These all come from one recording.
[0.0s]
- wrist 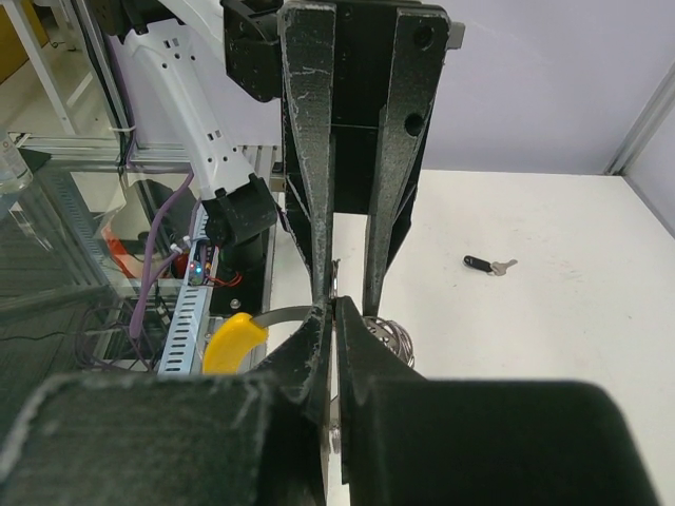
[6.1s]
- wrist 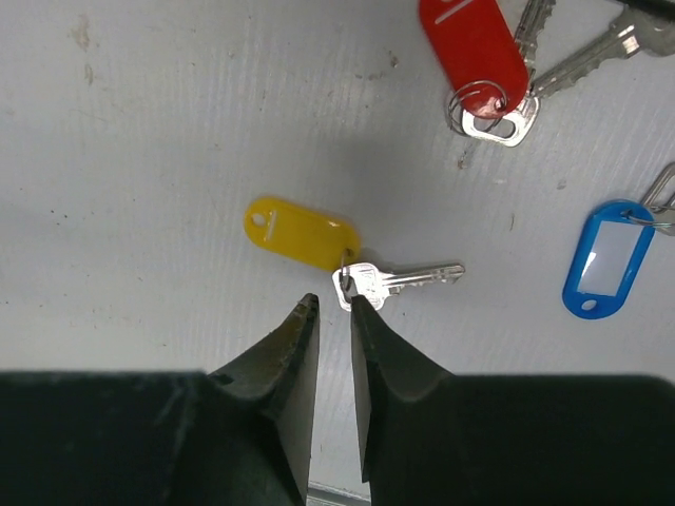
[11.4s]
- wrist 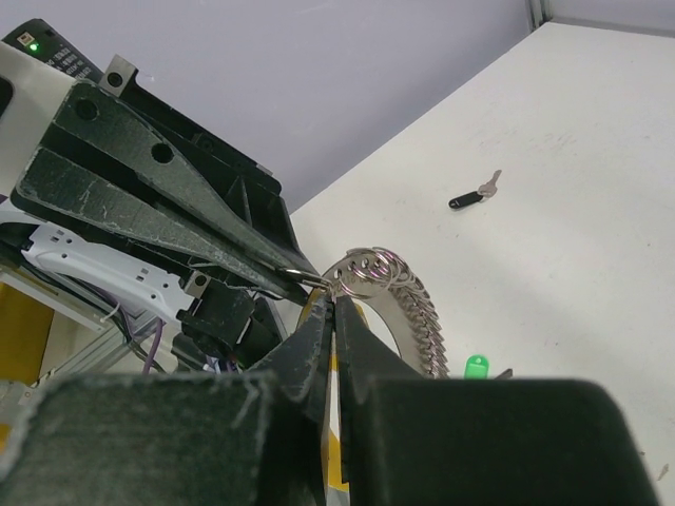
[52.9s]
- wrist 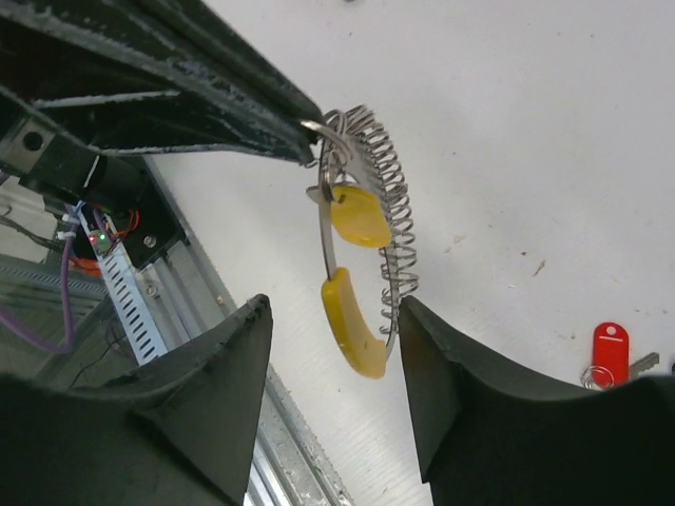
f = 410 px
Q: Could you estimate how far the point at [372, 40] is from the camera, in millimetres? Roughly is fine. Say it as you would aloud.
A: Four hundred forty millimetres
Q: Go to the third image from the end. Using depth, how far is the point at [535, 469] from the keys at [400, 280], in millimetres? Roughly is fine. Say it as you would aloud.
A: One hundred forty millimetres
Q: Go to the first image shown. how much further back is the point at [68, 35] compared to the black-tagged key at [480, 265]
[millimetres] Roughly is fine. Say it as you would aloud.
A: Two thousand eleven millimetres
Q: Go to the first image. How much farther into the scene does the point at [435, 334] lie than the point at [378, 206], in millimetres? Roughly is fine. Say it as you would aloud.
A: Three hundred eighty-nine millimetres
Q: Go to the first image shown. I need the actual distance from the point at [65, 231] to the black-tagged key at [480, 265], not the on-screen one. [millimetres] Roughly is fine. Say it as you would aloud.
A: Six hundred ninety-eight millimetres
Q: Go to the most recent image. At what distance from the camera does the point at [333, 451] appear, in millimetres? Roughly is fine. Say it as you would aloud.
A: Three hundred forty millimetres
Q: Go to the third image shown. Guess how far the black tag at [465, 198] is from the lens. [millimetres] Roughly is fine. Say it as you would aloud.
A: Five hundred seventy-six millimetres
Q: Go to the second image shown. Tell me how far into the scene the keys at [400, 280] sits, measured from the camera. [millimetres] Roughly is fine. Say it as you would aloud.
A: One hundred sixty-nine millimetres
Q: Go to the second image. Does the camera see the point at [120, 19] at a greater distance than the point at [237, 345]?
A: No
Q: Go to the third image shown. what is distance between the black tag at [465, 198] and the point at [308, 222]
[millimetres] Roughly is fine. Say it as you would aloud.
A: Two hundred eighty millimetres
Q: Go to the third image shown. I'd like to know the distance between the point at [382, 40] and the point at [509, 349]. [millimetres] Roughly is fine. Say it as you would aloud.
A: Five hundred seventy-three millimetres
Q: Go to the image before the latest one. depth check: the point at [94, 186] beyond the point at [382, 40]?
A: No
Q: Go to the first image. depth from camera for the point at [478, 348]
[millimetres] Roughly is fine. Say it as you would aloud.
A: Five hundred forty-four millimetres
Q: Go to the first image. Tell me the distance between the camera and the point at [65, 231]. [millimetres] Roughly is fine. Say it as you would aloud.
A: Seven hundred four millimetres
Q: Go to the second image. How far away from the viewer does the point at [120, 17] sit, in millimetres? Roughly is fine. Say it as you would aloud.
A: One hundred forty-six millimetres
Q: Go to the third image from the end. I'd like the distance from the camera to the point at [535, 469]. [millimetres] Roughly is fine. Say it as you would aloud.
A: Thirty millimetres
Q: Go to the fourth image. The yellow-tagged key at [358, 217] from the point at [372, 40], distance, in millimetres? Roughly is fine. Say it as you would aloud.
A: Three hundred seventy-seven millimetres
